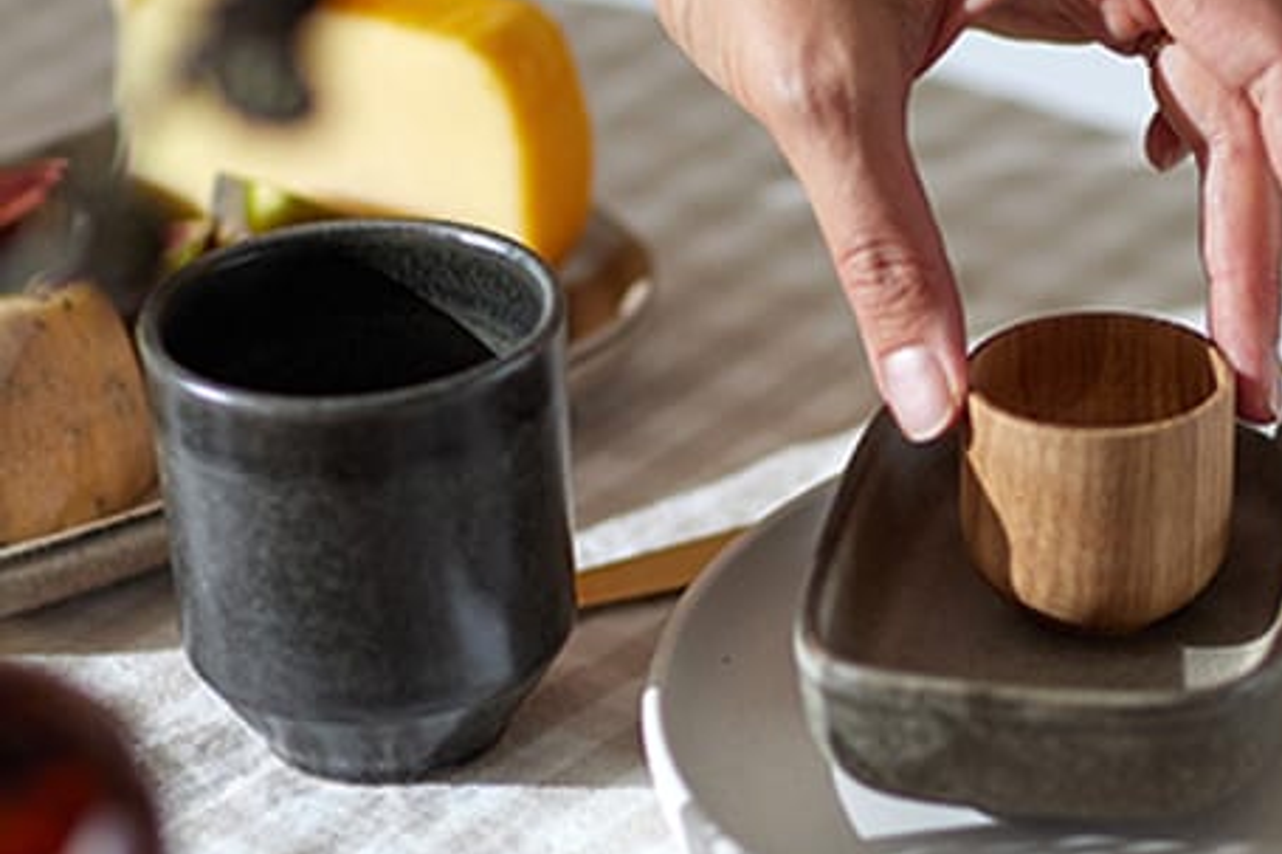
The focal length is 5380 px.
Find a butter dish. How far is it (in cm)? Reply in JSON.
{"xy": [1043, 680], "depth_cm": 91.3}
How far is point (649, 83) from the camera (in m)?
1.190
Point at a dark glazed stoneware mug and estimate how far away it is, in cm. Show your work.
Pixel: (364, 486)
Edge pixels: (342, 226), (393, 779)
Size in the image = √((393 − 342)² + (779 − 226)²) = 555 px
Physical size ≈ 9.4 cm
Depth = focal length × physical size ÷ size in the image = 5380 × 9.4 ÷ 555 = 91.1 cm
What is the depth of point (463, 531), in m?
0.907
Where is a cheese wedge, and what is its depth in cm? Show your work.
Pixel: (373, 100)
Edge pixels: (119, 54), (587, 139)
Size in the image = √((587 − 119)² + (139 − 54)²) = 476 px
Physical size ≈ 9.3 cm
Depth = focal length × physical size ÷ size in the image = 5380 × 9.3 ÷ 476 = 105.1 cm
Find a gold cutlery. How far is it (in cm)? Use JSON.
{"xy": [697, 553], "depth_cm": 99.8}
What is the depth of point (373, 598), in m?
0.905
